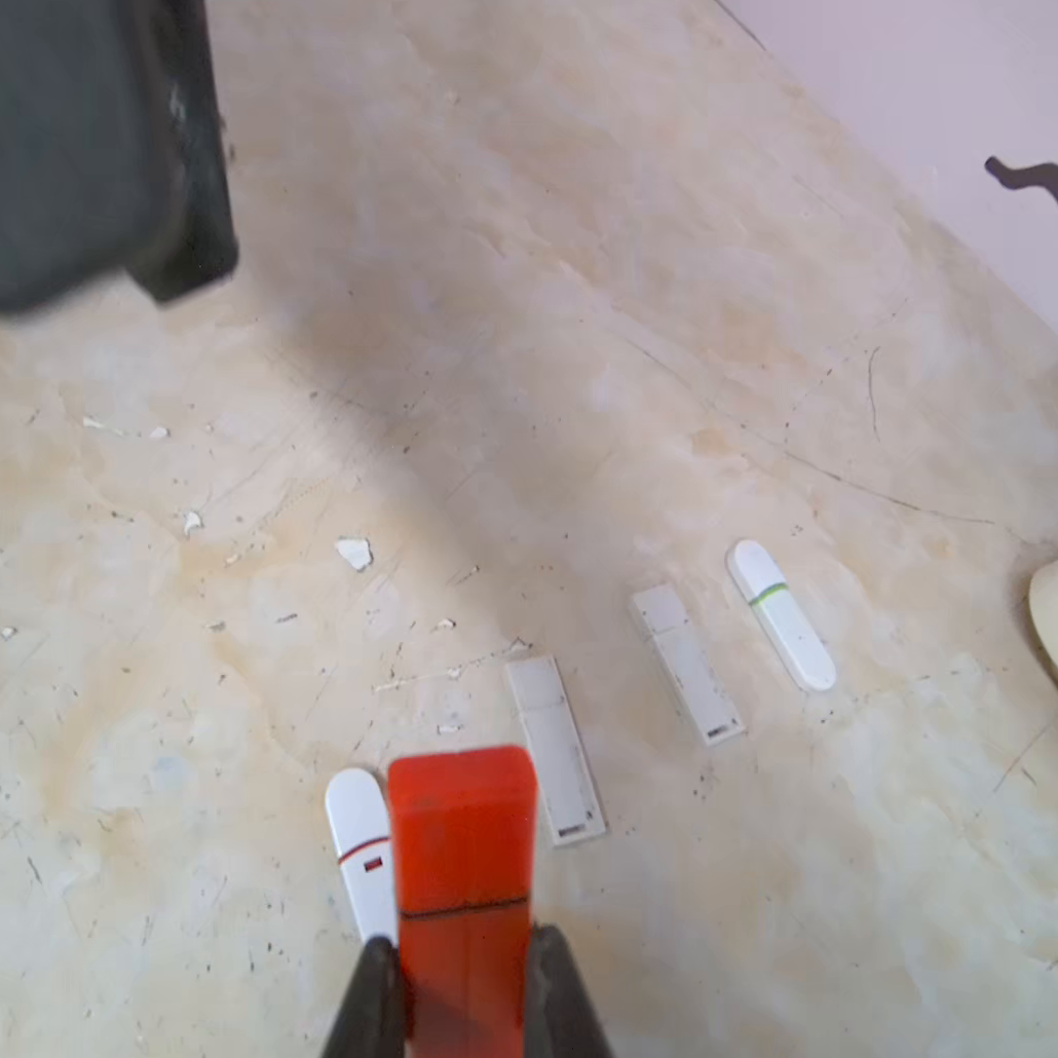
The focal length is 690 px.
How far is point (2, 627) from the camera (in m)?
0.21
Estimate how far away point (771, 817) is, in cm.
24.0
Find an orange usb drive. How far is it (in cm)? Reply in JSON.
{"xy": [460, 799], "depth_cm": 8.2}
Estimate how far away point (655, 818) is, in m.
0.23
